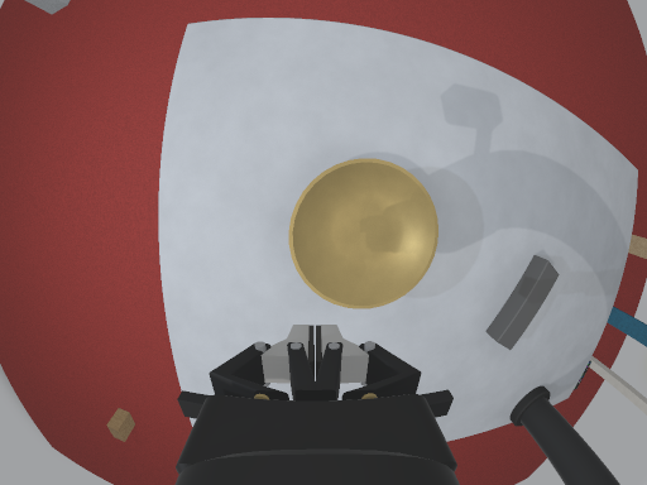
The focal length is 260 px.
Q1. how far the surface at 288,53 from the bowl at 363,233
A1. 0.175 metres

Q2. does the bowl at 363,233 sit further than 0.3 metres away from the lens
A2. No

Q3. Where along the depth axis is the block at 523,302, counting from the camera?
A3. 0.228 metres

Q4. does the surface at 327,102 exceed 0.49 metres in distance from the camera
A4. No

Q5. Give me the depth of the surface at 331,42.
A5. 0.187 metres

Q6. The surface at 254,311 or the surface at 288,53: which one is farther away from the camera?
A6. The surface at 254,311

Q7. Pick the nearer of the surface at 403,92 and the surface at 506,302.
A7. The surface at 403,92

Q8. So how far away from us is the surface at 592,157 in this picture?
A8. 0.221 metres

